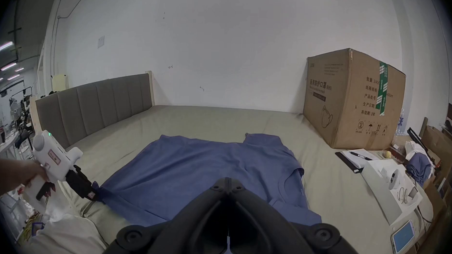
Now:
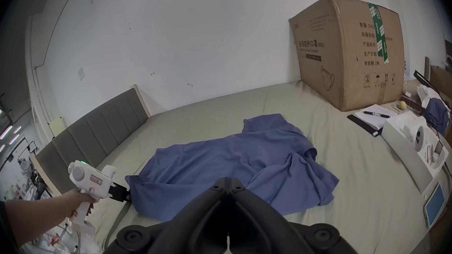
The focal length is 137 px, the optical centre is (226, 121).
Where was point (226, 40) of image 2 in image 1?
[247, 59]
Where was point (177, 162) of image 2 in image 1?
[179, 152]
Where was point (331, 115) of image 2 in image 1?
[321, 148]
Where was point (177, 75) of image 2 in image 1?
[192, 76]
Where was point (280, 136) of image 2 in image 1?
[276, 153]
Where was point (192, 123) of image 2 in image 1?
[197, 123]
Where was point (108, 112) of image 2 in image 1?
[118, 87]
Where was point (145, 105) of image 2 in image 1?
[153, 94]
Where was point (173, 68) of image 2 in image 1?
[191, 68]
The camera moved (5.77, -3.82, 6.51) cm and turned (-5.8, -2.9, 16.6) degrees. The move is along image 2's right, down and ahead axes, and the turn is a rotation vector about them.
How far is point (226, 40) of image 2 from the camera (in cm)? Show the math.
In image 1: (247, 59)
Lens distortion: too large to triangulate
Depth by eye: about 94.1 cm
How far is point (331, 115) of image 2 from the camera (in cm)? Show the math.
In image 1: (321, 148)
Lens distortion: too large to triangulate
Depth by eye: about 47.1 cm
